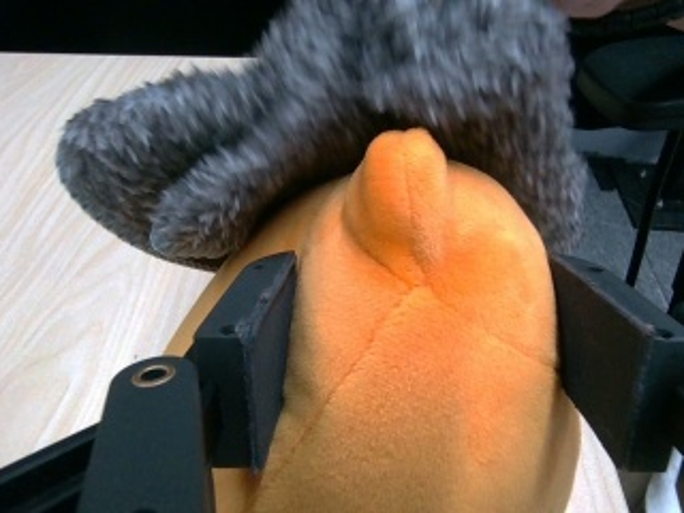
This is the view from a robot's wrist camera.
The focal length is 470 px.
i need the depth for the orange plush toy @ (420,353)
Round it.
Roughly 3 inches from the viewpoint.
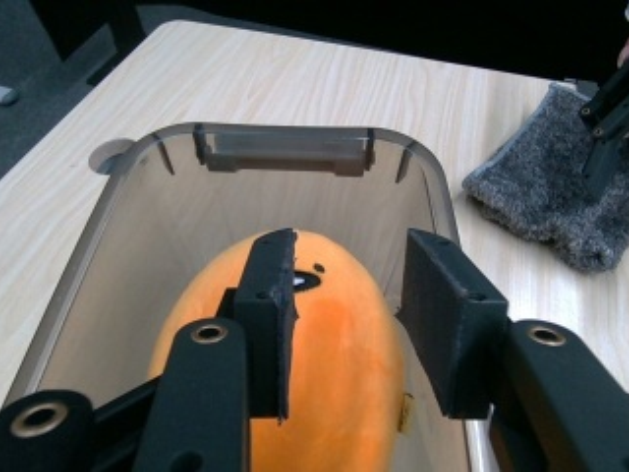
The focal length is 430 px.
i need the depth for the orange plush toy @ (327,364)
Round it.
Roughly 7 inches from the viewpoint.
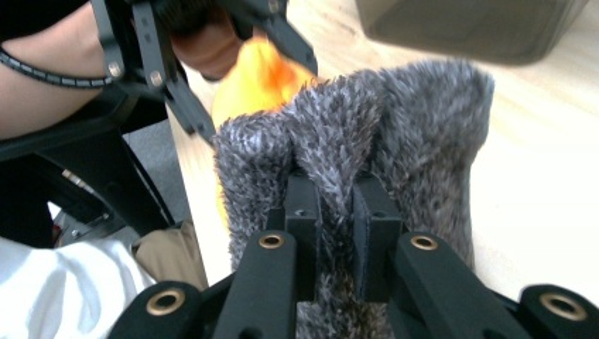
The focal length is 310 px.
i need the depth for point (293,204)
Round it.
Roughly 3 inches from the viewpoint.
